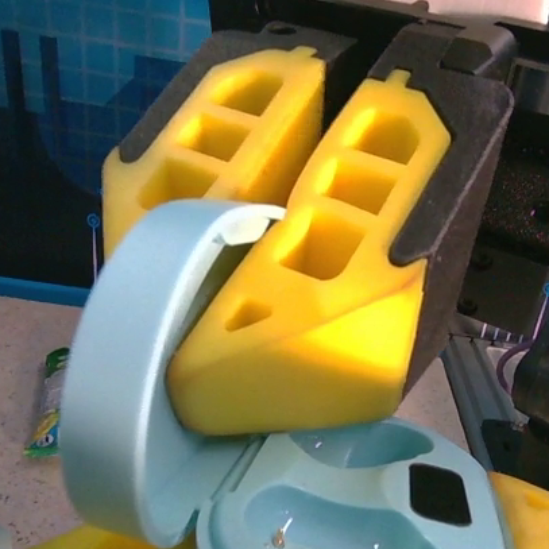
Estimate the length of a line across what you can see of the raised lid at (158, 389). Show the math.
Real span ≈ 3.8 cm
Opposite edges: (134, 535), (190, 201)
Span in the image = √((190 - 134)² + (535 - 201)²) = 339 px
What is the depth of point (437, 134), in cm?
8.1
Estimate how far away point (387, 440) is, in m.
0.09
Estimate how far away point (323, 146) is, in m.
0.08
